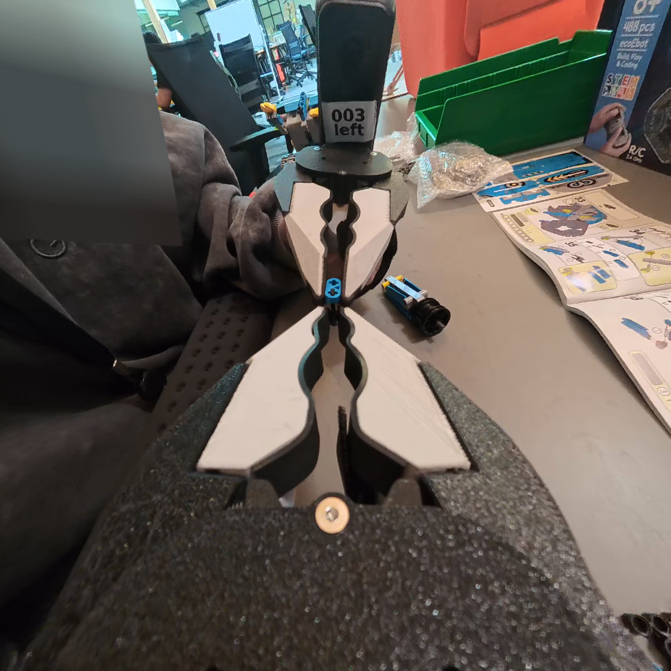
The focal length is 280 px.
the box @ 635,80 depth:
13.5 inches.
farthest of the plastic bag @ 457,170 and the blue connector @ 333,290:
The plastic bag.
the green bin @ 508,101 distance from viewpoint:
16.5 inches.
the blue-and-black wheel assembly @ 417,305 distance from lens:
10.4 inches.
